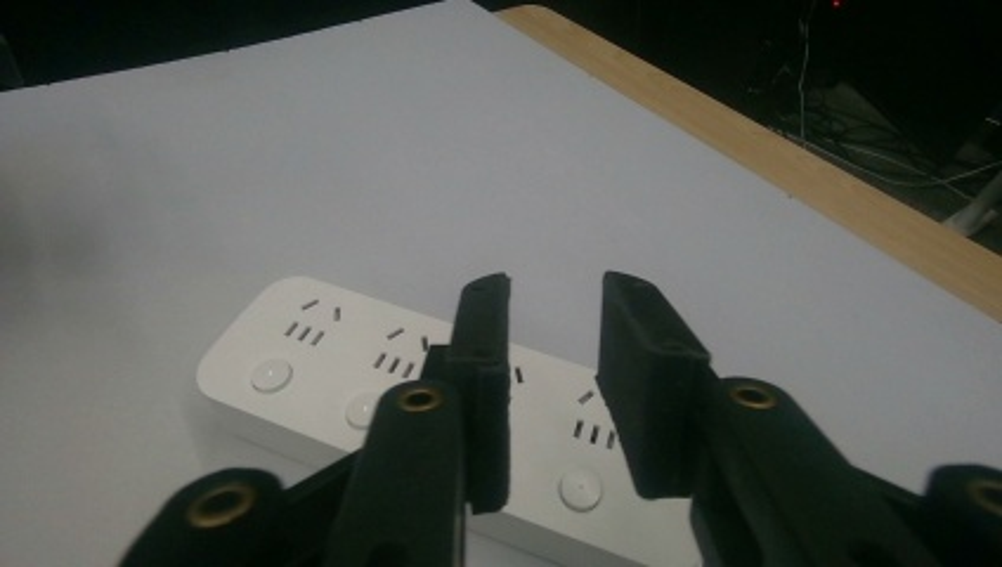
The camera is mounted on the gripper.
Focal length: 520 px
<question>Reading the picture upward from its lower edge, which comes last, the power strip or the button located at (580, 480)?</question>
<answer>the power strip</answer>
<question>If the camera image is displayed rotated a half-turn, which side, right or left, would the button located at (580, 480) be on relative to the power strip?</question>
<answer>left</answer>
<question>If a reach ended at the power strip instead of the button located at (580, 480), which way must the arm go to fix it, left or right?</question>
<answer>right</answer>
<question>After turning the picture upside down, would the power strip end up nearer the bottom edge than the button located at (580, 480)?</question>
<answer>yes</answer>
